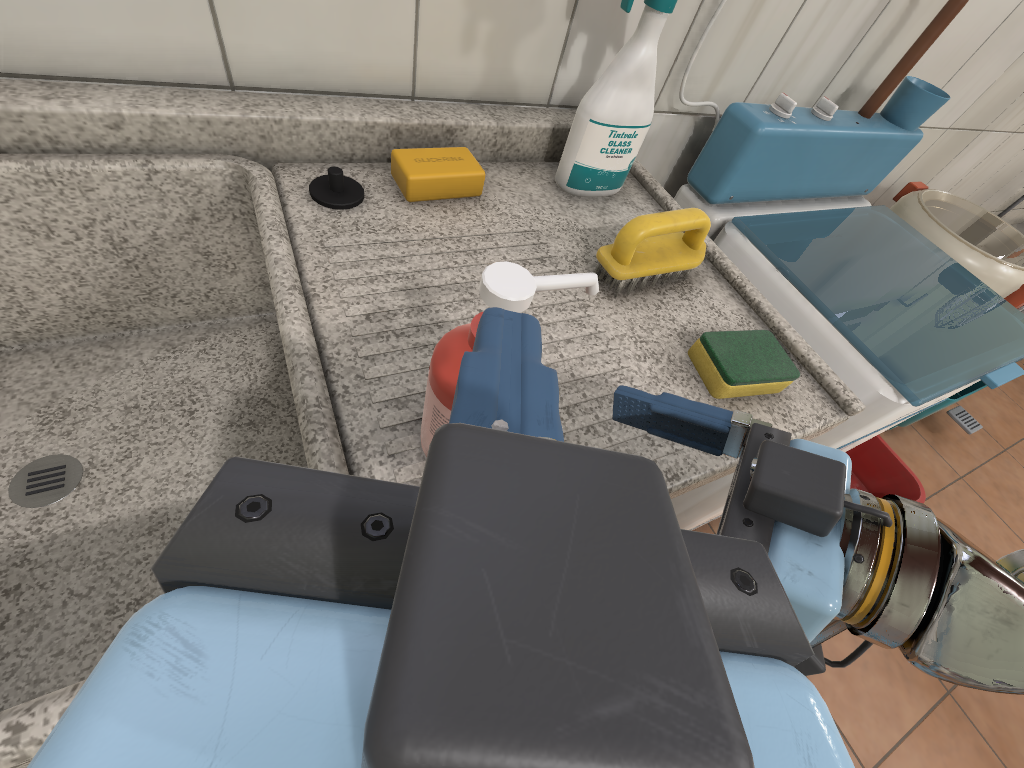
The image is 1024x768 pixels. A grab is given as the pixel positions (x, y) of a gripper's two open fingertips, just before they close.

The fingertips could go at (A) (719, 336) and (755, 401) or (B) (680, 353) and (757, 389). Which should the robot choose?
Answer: A

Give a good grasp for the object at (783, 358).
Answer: [[689, 341], [751, 402]]

